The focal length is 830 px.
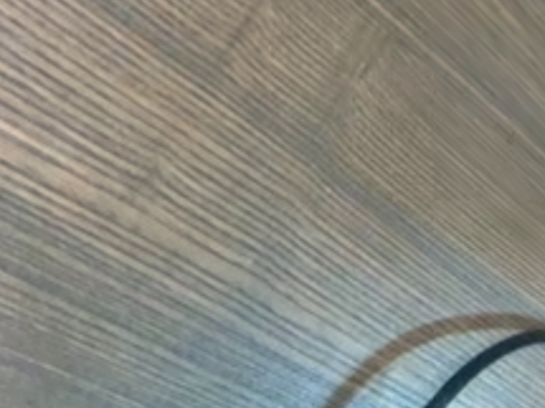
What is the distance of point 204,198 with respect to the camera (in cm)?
23.8

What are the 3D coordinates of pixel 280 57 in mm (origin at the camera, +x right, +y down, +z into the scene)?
(3, -42, 244)

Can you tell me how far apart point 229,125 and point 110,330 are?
6.5 centimetres

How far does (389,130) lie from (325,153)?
2.4 cm

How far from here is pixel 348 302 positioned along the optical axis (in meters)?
0.264

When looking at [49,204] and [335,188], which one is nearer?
[49,204]

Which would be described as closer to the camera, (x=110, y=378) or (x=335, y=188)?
(x=110, y=378)

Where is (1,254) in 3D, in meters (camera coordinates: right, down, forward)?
(-0.064, 0.013, 0.216)

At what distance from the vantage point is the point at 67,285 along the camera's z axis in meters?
0.224

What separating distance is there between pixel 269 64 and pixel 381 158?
4.8 cm

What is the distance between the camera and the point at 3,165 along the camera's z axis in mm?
214

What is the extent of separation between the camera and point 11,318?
21.9 cm

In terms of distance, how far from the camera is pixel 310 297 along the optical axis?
10.14 inches

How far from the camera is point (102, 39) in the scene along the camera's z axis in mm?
221

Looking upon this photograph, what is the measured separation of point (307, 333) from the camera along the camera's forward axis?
0.848ft

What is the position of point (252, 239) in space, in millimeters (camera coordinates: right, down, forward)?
(-5, 11, 246)

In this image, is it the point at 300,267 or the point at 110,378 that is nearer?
the point at 110,378

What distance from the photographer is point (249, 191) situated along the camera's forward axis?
244 mm

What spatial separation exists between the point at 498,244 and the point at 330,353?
0.251 feet

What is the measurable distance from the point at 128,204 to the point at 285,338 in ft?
0.209

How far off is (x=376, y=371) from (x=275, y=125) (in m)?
0.089
